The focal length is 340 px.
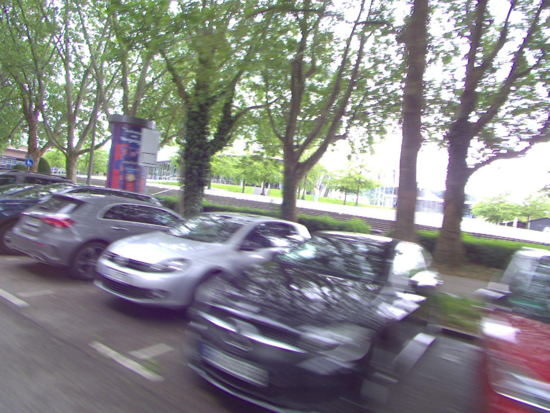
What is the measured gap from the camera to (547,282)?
3.29 metres

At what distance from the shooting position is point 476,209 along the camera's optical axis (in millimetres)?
73305

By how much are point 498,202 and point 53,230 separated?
257ft

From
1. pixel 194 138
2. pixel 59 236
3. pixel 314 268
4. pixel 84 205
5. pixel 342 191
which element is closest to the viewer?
pixel 314 268

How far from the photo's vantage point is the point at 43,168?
3595 centimetres

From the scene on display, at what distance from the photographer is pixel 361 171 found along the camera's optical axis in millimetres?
45053

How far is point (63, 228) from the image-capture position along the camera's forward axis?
565cm

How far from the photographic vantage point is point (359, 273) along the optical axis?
187 inches

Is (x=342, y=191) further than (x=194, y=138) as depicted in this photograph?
Yes

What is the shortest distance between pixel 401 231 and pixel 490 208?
241ft

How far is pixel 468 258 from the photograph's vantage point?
43.8 feet

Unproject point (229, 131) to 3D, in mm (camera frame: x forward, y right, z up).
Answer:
(21719, -2829, 4502)

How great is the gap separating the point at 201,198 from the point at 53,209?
14680 mm

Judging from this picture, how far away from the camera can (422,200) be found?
642cm

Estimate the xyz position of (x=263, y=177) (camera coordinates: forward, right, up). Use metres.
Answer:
(49.76, -1.58, 4.02)

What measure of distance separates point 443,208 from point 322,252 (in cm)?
969

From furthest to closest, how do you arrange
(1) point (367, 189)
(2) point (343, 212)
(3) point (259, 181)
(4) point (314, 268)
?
(3) point (259, 181), (1) point (367, 189), (2) point (343, 212), (4) point (314, 268)

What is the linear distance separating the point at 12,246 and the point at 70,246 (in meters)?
1.25

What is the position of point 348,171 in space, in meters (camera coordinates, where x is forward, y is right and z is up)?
(47.75, 10.53, 4.78)

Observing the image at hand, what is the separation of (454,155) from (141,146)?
11.1m

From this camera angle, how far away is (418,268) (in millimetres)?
4028

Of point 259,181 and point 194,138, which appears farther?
point 259,181
